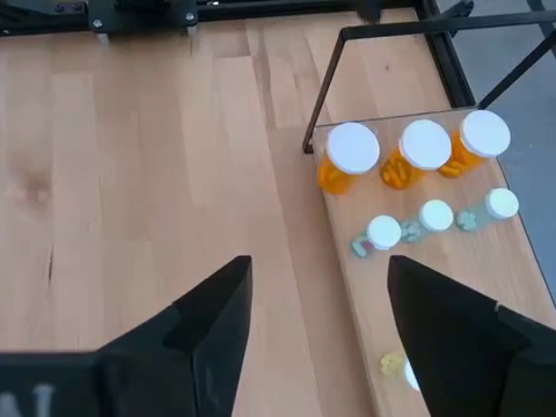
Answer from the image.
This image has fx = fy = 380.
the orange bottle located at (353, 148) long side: 6.9 centimeters
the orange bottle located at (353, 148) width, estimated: 4.0 centimeters
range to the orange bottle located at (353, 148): 31.9 centimeters
